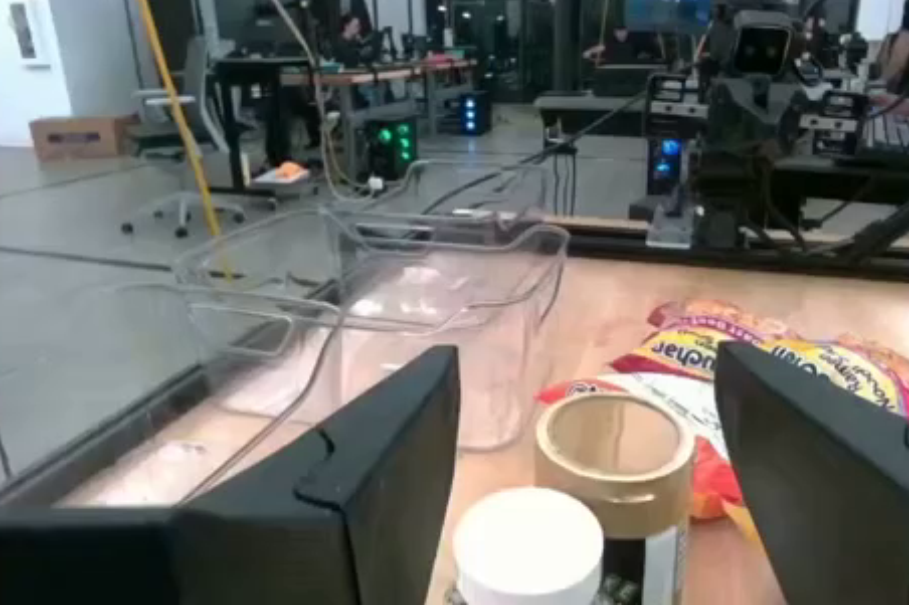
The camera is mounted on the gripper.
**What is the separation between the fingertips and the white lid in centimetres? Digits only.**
10.5

